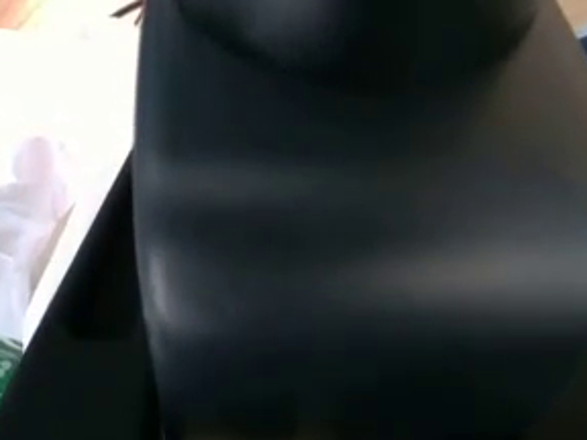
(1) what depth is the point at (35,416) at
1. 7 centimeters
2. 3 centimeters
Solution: 1
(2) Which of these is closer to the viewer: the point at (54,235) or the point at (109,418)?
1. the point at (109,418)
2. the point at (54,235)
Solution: 1
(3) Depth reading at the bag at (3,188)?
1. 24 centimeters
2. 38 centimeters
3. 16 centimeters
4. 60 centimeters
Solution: 2
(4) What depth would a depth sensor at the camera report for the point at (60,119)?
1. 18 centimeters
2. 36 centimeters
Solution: 2
